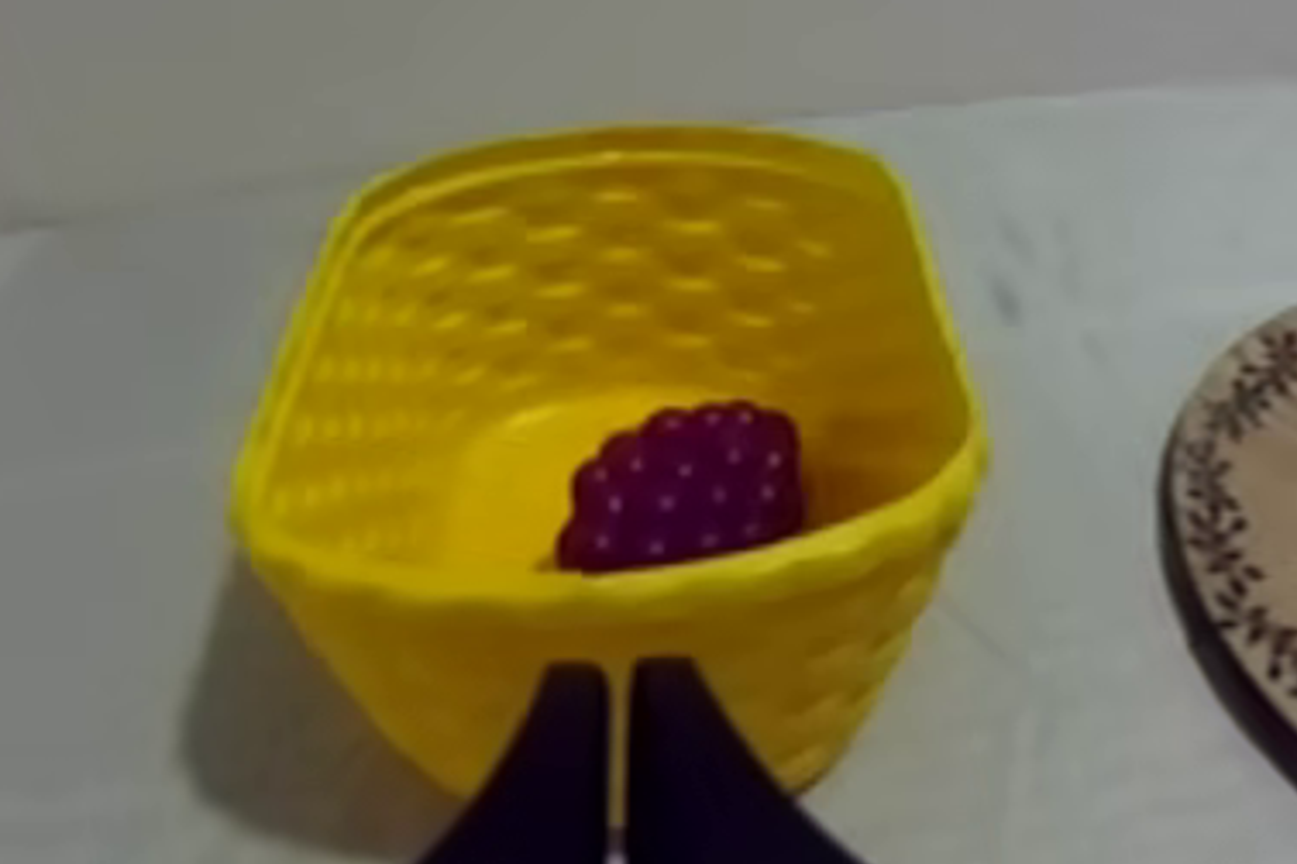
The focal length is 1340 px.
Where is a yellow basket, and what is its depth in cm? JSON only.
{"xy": [593, 277], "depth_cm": 50.4}
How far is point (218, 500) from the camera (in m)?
0.513
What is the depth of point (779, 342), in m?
0.497
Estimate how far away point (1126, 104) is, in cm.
70.0
